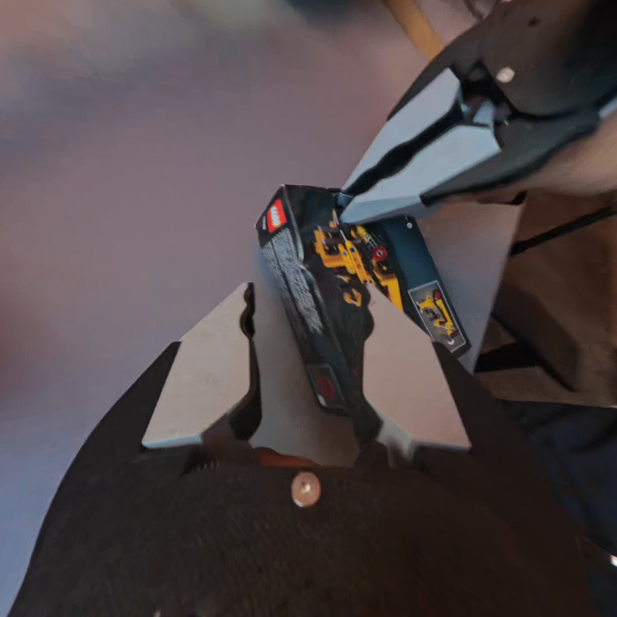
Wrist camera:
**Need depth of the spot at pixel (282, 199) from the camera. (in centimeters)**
15.4 cm.

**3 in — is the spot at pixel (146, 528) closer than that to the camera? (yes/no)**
Yes.

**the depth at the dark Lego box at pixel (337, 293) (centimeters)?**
15.4 cm.

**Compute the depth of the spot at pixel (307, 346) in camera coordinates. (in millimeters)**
162 mm.

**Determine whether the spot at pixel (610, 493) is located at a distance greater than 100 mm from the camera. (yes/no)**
Yes.

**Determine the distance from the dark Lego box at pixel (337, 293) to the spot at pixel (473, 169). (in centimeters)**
9.5 cm.

